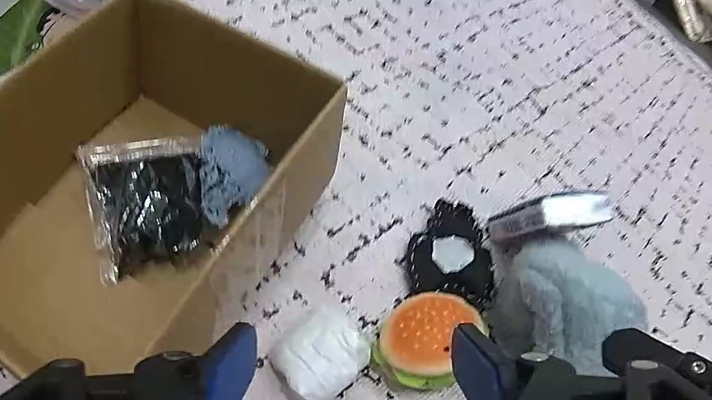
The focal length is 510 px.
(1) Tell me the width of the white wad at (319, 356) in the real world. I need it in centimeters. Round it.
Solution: 5
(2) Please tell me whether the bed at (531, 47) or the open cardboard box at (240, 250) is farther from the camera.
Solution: bed
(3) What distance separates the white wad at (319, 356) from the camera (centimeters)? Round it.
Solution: 24
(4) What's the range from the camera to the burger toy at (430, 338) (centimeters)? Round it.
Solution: 25
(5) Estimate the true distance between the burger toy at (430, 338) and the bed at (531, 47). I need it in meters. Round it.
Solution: 0.34
